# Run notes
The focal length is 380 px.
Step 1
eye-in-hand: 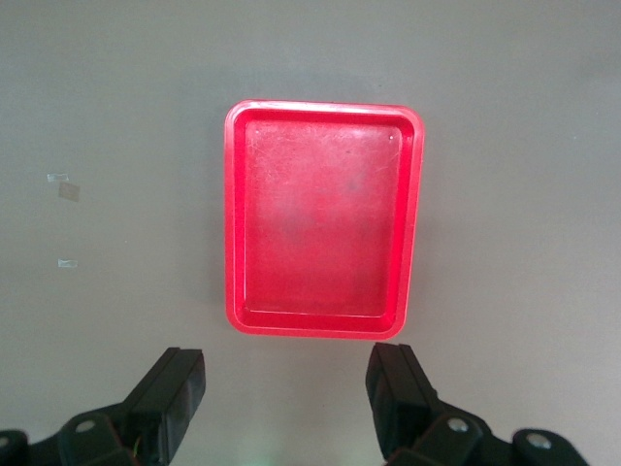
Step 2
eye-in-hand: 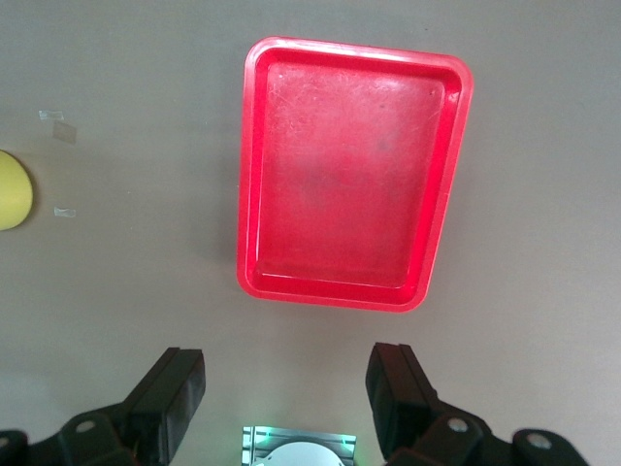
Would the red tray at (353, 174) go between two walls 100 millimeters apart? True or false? false
